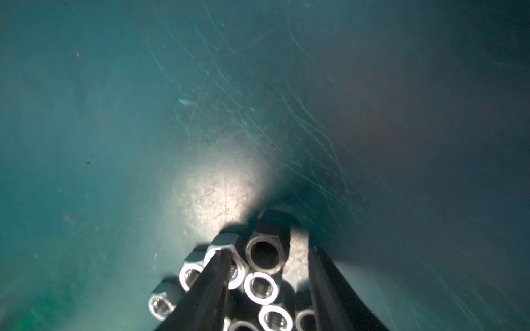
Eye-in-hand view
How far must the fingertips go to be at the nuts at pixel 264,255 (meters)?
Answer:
0.005 m.
